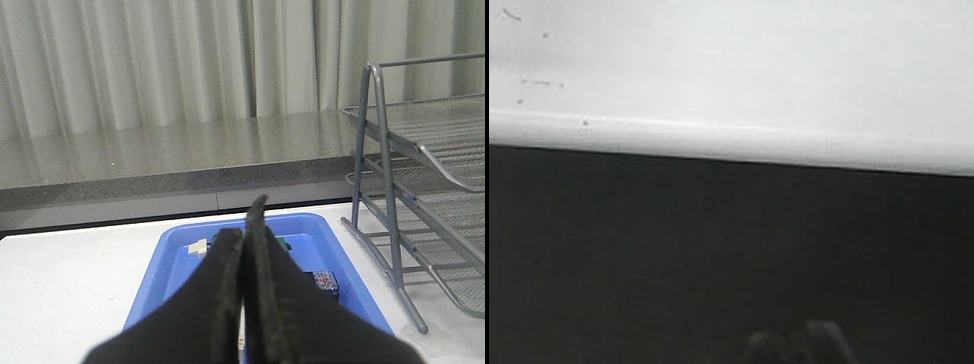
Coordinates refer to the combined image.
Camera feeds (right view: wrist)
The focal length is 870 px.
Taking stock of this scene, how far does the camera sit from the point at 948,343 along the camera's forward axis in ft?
3.54

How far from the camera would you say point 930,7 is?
0.42 m

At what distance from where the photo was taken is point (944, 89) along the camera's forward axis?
1.318 ft

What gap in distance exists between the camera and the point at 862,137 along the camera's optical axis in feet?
1.29

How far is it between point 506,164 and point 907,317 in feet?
1.87

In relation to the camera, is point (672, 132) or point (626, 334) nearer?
point (672, 132)

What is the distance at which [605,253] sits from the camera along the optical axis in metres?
1.15

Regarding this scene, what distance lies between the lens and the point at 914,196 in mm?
1162

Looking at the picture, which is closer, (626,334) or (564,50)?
(564,50)

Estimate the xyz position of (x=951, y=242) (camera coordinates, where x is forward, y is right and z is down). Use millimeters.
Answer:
(1132, 288, 79)

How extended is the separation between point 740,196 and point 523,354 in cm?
33.6

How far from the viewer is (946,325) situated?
1.09 metres

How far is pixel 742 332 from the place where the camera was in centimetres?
110.2

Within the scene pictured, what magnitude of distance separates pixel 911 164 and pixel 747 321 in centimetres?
73.9

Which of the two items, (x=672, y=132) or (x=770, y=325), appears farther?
(x=770, y=325)

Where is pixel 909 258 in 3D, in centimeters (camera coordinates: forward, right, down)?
(112.6, 23.1, 9.9)

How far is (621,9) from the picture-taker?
1.408 feet

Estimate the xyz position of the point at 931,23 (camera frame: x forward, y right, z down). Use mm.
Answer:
(418, 97, -77)

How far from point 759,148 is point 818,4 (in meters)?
0.08

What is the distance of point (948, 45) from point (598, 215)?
2.695 ft

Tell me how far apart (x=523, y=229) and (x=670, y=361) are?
0.27 metres
